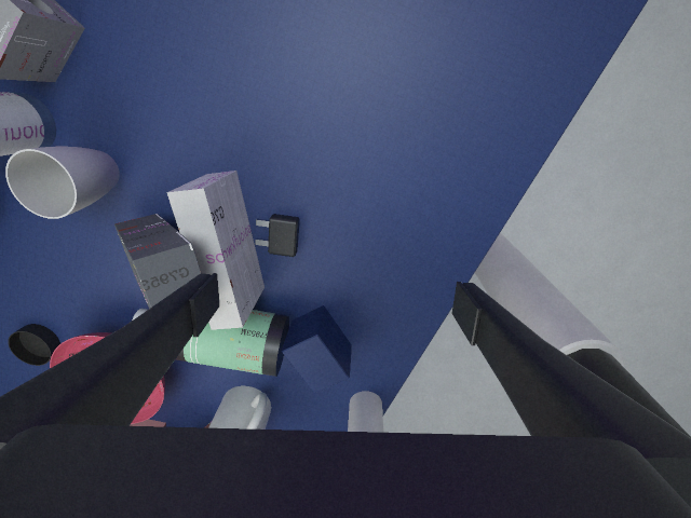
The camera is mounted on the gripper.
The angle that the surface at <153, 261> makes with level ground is 39 deg.
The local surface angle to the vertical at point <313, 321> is 0 deg.
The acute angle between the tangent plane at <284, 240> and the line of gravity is 90 deg.
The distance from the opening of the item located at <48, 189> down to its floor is 6.9 centimetres.
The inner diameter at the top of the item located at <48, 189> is 5.6 centimetres.
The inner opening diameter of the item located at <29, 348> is 5.1 centimetres.
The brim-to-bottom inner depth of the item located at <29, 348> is 1.4 centimetres.
